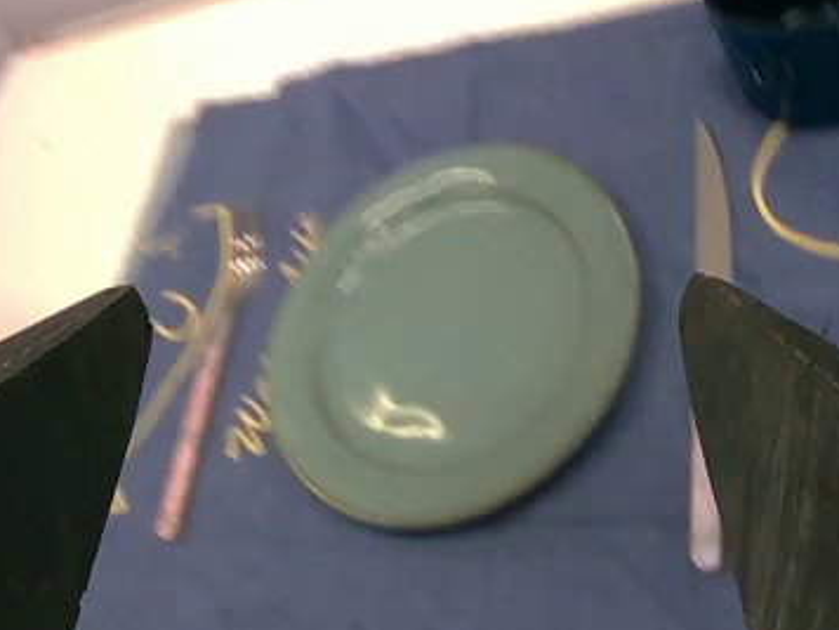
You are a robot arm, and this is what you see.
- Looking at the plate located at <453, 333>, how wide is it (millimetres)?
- 214 mm
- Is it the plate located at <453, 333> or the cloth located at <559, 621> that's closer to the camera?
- the cloth
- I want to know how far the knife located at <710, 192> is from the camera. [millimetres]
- 474 mm
